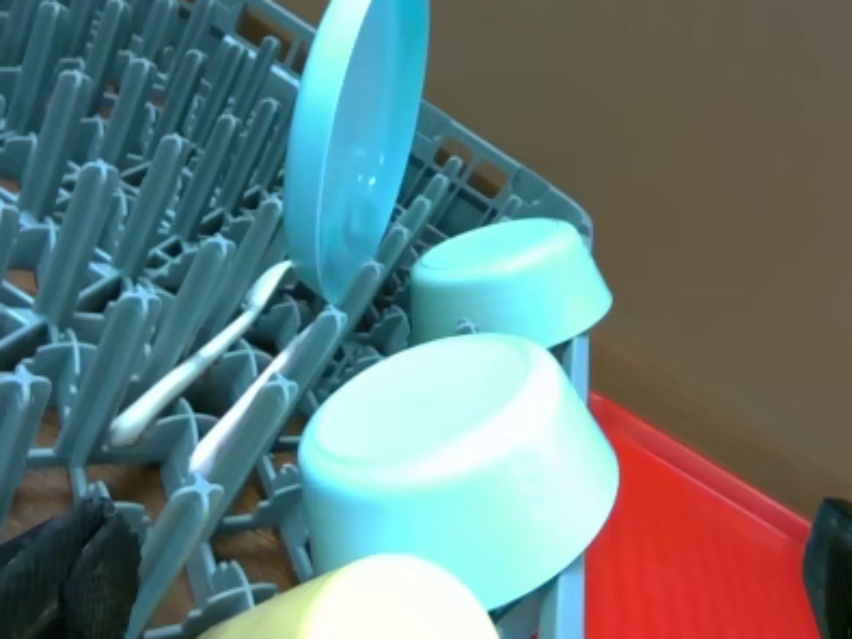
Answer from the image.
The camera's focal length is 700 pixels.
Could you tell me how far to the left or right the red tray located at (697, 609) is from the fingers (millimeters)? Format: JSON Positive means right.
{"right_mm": 129}
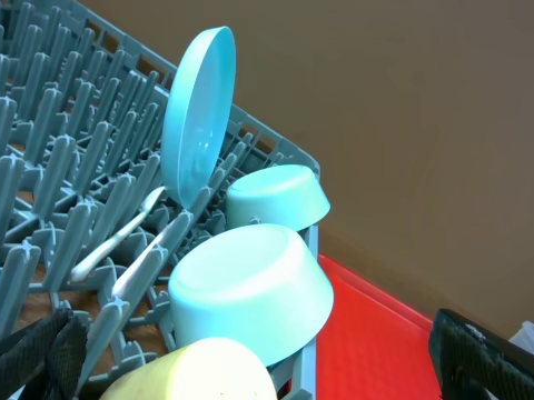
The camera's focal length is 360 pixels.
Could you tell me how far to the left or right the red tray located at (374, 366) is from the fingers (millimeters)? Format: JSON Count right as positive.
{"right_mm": 130}
